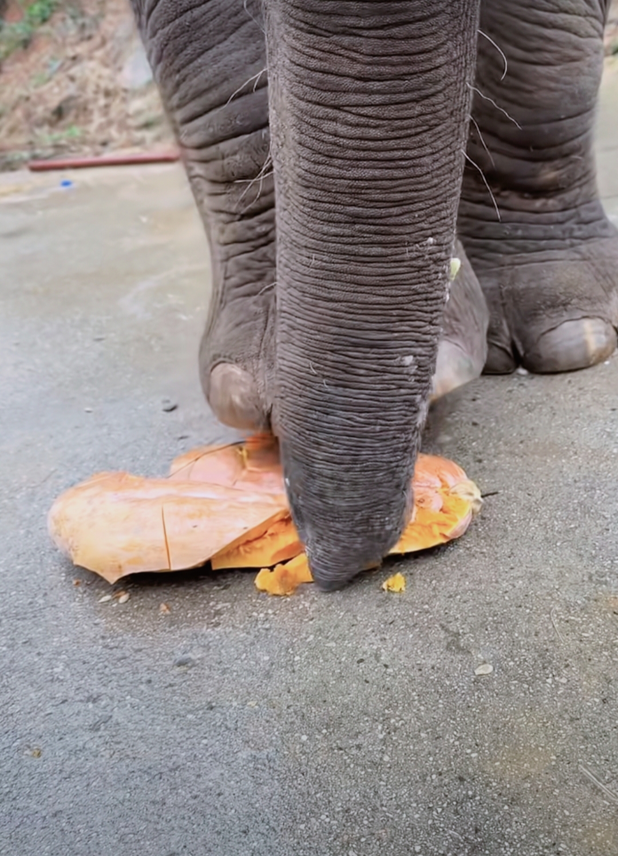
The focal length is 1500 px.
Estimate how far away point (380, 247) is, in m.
1.324
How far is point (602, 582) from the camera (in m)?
1.474
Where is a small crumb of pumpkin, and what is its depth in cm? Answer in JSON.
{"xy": [284, 577], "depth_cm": 150.6}
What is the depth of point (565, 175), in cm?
202.0
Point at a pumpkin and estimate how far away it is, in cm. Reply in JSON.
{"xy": [229, 517], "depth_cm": 152.1}
